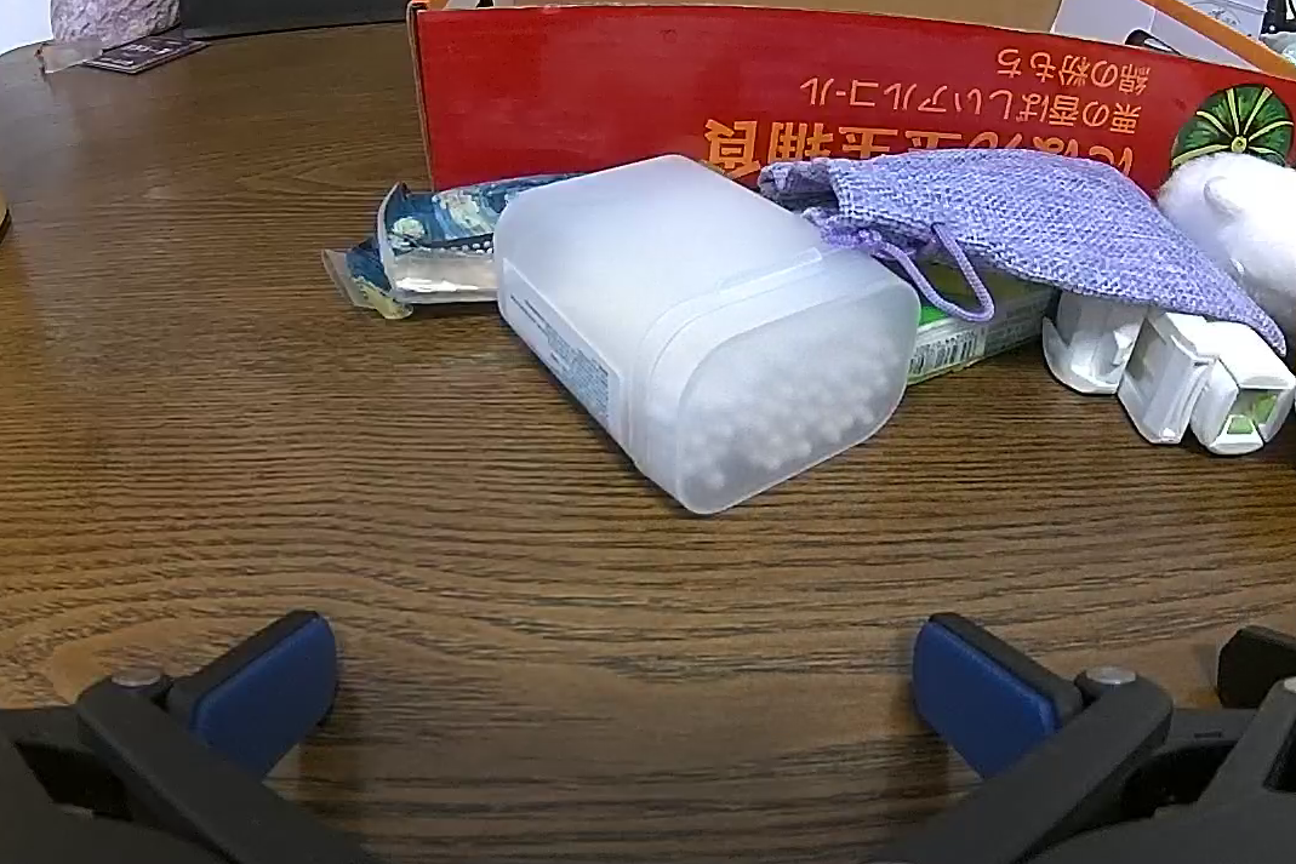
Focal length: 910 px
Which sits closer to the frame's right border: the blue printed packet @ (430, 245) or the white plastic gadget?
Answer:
The white plastic gadget
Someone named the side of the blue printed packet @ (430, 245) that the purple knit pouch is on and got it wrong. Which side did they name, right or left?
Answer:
Left
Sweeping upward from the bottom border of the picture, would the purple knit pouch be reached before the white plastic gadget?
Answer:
No
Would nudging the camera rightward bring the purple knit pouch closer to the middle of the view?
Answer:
Yes
